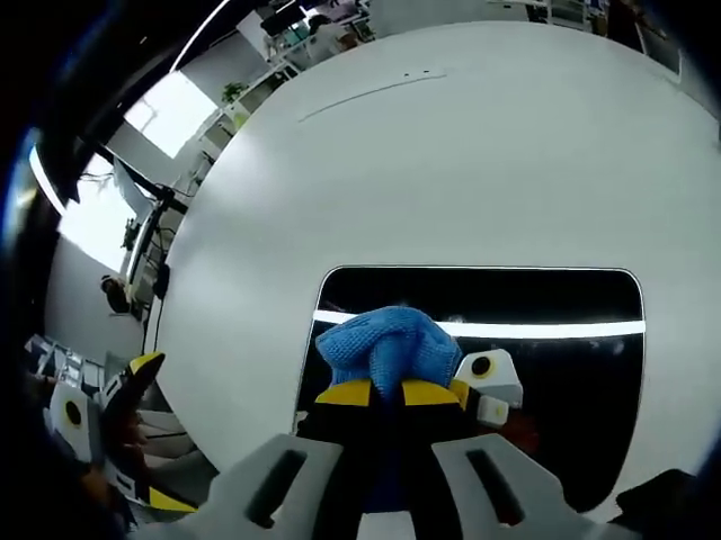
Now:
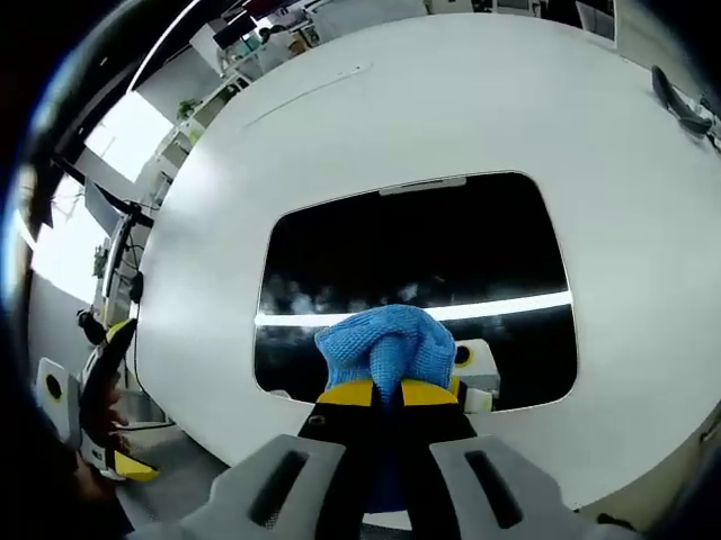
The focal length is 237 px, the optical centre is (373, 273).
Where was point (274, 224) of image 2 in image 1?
[326, 264]
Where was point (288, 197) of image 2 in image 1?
[346, 231]
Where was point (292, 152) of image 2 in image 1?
[352, 167]
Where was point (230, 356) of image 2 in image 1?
[262, 404]
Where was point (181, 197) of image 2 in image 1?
[219, 187]
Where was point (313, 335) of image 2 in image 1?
hidden
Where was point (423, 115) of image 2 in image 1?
[518, 153]
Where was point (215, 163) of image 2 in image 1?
[259, 156]
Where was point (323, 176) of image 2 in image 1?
[394, 213]
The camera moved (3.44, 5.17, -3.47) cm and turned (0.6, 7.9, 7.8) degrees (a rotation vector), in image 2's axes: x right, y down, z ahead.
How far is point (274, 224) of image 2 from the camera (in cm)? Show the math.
Same point in image 1: (326, 264)
Lens distortion: too large to triangulate
Depth by eye ≈ 22.2 cm
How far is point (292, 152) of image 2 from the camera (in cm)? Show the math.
Same point in image 1: (352, 167)
Lens distortion: too large to triangulate
Depth by eye ≈ 26.4 cm
